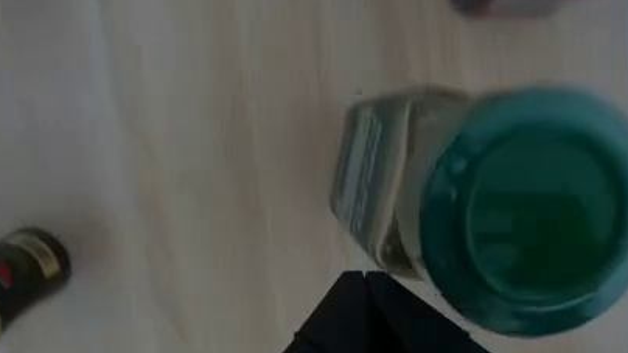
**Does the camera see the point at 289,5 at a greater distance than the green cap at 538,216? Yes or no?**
yes

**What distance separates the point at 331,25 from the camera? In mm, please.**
approximately 184 mm

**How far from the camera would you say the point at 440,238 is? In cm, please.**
approximately 8.3 cm

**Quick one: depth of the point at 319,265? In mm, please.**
approximately 192 mm

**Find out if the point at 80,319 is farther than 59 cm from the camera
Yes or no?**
no

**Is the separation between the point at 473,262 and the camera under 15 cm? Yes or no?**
yes

